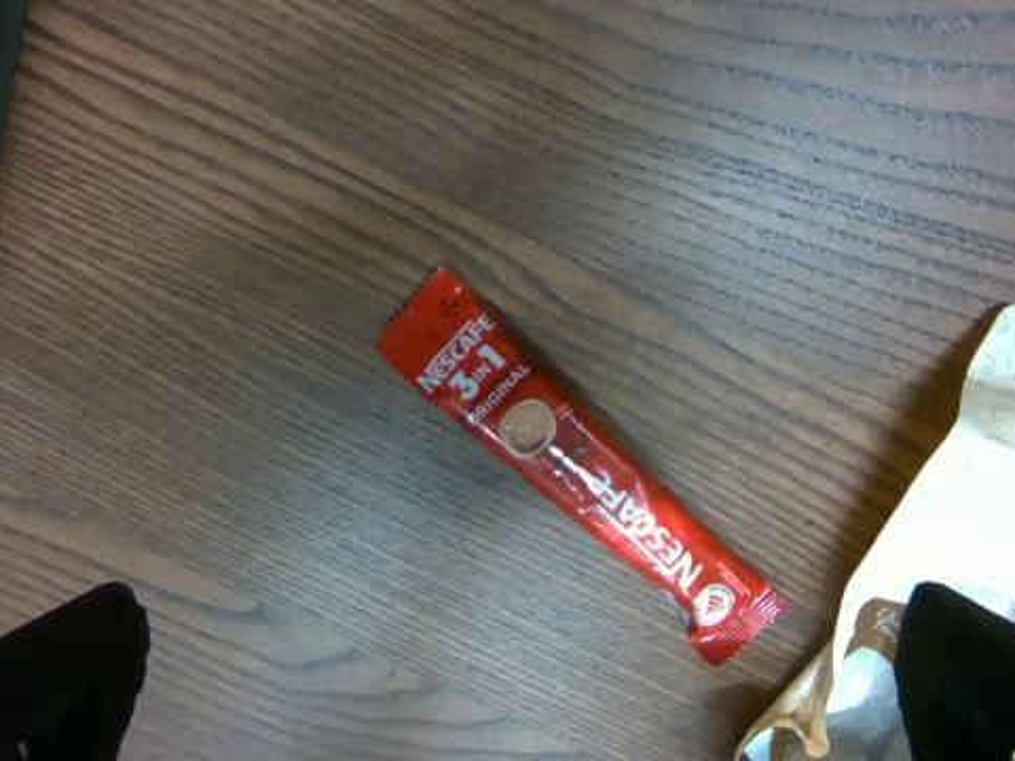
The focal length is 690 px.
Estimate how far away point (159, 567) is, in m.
0.251
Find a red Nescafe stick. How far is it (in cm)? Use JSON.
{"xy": [447, 345], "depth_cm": 20.8}
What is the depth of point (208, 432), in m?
0.233
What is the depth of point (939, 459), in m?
0.188
